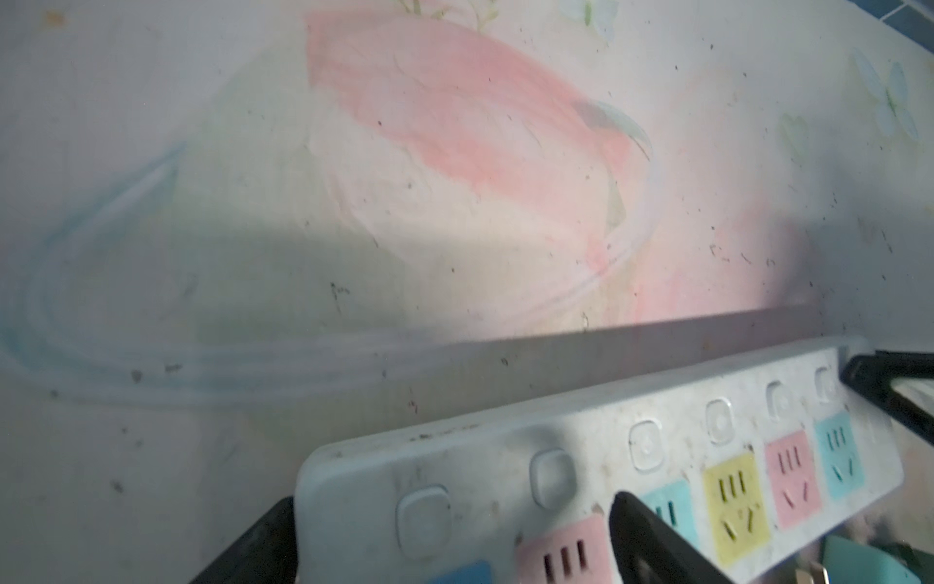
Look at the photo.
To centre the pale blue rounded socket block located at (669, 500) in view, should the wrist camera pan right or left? right
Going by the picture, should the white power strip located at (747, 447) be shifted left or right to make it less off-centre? left
